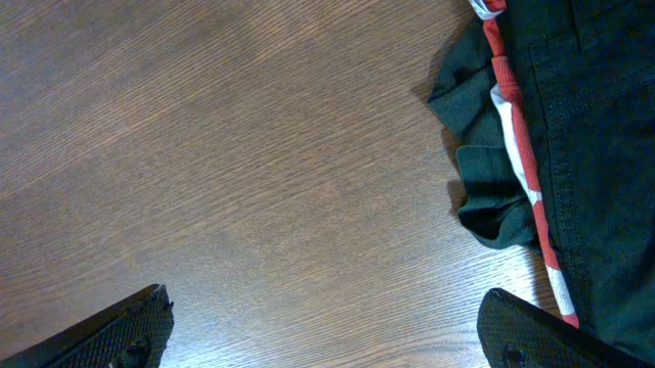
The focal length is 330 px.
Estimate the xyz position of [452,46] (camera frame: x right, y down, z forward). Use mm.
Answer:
(92, -98, 238)

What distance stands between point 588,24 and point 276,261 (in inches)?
10.40

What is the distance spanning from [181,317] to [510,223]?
11.17 inches

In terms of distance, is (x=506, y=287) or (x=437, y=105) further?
(x=506, y=287)

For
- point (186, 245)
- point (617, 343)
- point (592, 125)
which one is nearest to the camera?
point (592, 125)

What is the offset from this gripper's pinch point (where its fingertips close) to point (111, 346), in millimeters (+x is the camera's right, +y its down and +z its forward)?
(-45, 0, -25)

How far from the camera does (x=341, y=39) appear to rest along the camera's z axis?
246 millimetres

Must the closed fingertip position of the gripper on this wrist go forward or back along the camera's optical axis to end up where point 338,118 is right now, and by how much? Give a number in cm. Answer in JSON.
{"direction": "forward", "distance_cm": 16.0}

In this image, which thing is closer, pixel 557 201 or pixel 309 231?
pixel 557 201

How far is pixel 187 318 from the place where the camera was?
0.972 ft

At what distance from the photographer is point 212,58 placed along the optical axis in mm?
259

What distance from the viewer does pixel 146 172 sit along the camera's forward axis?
280 mm

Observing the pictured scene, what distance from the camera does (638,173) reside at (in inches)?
7.80

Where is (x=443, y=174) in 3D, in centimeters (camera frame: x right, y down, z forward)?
(9.0, -0.7, 25.2)

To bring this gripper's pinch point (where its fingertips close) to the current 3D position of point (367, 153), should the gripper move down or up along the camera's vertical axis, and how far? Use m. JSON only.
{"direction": "up", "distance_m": 0.057}

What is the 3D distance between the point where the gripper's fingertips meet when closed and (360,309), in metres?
0.20

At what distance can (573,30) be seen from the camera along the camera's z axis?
192 millimetres

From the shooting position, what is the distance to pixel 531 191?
22.5 cm

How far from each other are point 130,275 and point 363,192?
8.75 inches

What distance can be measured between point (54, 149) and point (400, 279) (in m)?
0.32

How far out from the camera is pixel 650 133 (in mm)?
195

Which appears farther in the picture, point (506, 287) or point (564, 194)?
point (506, 287)

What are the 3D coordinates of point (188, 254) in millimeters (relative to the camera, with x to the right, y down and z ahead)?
(-118, 62, 287)

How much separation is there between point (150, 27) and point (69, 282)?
243mm

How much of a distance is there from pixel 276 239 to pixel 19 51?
267mm

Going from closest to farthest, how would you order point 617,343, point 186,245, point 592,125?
point 592,125 → point 617,343 → point 186,245

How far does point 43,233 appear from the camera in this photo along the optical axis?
0.30 meters
